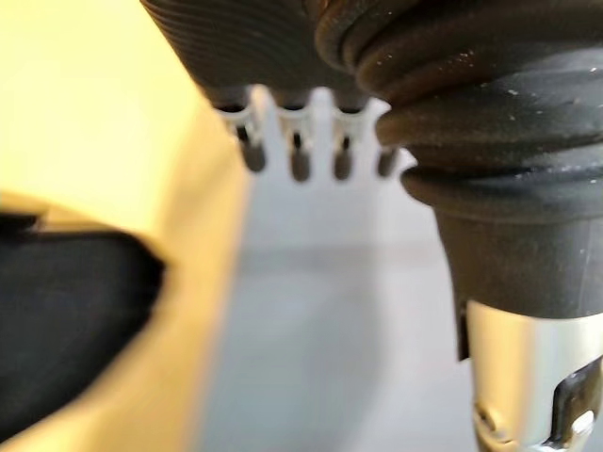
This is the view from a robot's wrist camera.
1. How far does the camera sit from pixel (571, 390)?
82 mm
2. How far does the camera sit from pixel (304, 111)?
123 mm
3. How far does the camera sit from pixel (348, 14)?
60 mm
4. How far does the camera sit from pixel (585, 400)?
88 mm
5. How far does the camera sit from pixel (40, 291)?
166 mm
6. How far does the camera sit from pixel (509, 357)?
79 mm
